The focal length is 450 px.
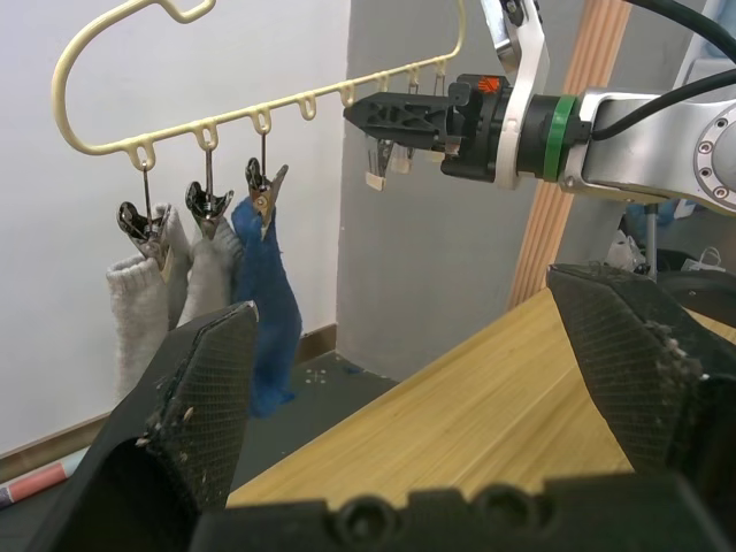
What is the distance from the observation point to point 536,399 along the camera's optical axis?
0.425 metres

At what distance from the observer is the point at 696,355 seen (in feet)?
0.203

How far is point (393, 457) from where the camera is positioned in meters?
0.357

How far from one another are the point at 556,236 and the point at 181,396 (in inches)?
20.88

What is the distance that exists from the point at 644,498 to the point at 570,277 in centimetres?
5.2

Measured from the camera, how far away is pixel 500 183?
0.260 m

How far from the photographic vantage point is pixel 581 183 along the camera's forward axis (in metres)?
0.246

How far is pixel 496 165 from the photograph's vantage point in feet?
0.833

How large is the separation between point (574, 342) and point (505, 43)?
202 millimetres

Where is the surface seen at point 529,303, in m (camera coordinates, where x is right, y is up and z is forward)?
(0.199, -0.032, 0.562)

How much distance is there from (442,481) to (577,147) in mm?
251

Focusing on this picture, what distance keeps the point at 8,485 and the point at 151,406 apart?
118.9 centimetres

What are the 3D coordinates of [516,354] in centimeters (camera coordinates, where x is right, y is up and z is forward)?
(15.5, -8.2, 47.6)

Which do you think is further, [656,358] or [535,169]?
[535,169]

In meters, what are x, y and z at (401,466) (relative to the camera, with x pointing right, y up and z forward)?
(0.025, -0.147, 0.350)

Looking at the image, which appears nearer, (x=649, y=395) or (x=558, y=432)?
(x=649, y=395)

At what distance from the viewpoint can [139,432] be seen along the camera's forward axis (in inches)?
2.38

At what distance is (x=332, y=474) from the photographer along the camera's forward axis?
1.110ft

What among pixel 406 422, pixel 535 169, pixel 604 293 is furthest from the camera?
pixel 406 422

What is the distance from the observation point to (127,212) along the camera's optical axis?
263 mm

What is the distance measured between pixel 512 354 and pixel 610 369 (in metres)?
0.416

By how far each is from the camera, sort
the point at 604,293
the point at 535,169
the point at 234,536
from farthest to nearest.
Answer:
the point at 535,169, the point at 604,293, the point at 234,536

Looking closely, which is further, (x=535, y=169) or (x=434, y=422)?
(x=434, y=422)
